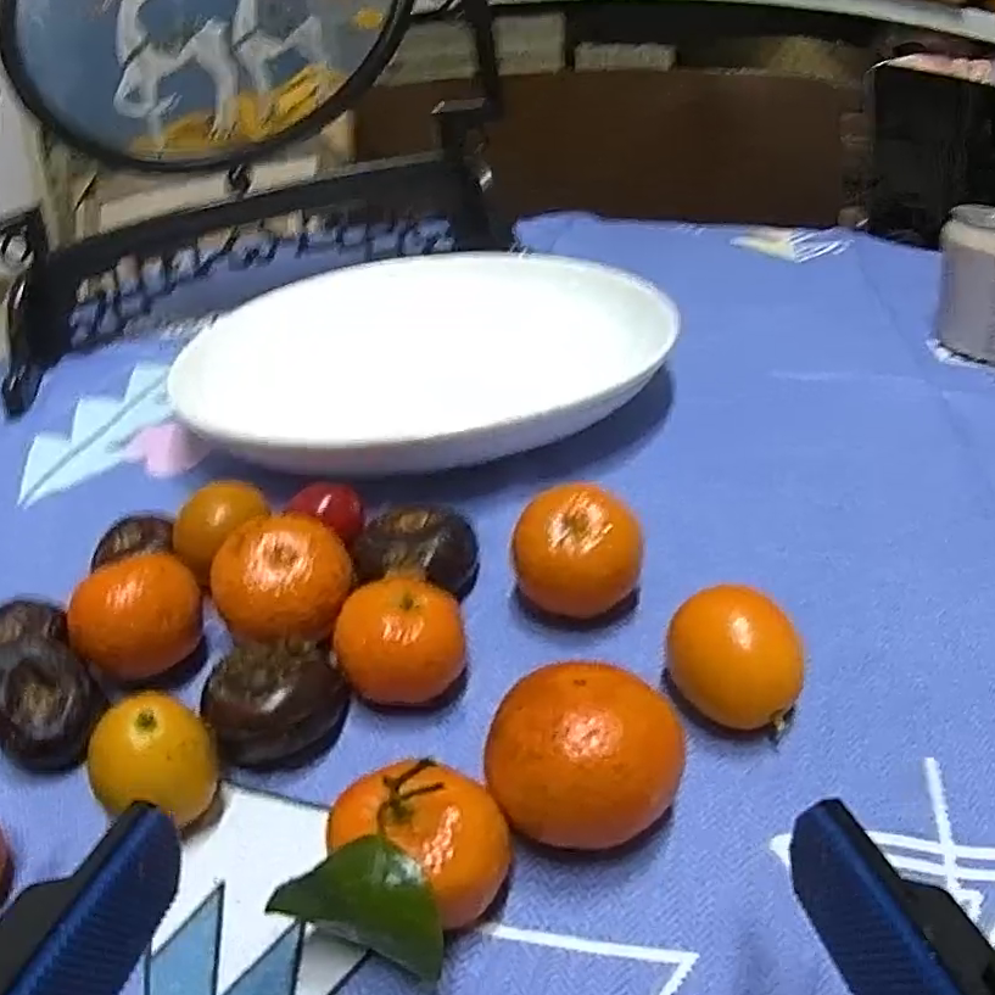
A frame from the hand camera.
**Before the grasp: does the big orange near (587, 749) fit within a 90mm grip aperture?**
yes

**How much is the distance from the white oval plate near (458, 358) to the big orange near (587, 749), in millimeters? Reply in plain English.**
My estimate is 286mm.

